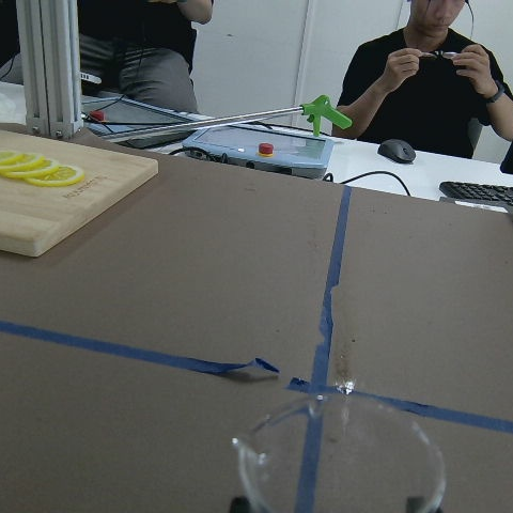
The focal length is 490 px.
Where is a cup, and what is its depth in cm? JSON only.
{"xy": [336, 453], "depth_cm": 26.7}
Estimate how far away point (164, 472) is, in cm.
24.4
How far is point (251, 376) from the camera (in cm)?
31.2
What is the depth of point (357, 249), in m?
0.496
